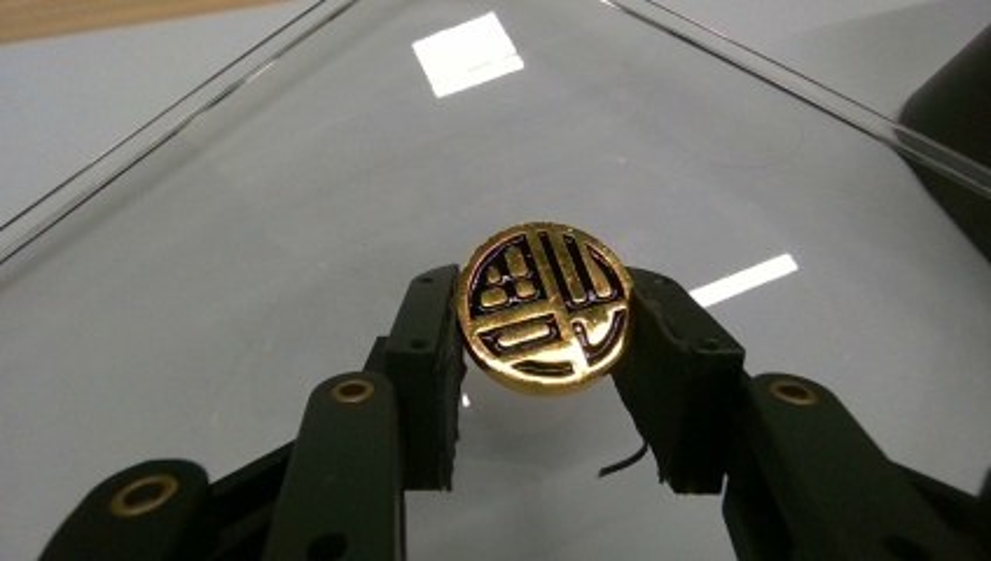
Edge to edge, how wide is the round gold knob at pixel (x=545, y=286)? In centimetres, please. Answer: It measures about 2.8 centimetres.
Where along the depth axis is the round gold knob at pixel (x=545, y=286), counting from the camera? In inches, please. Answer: That's 3.3 inches.
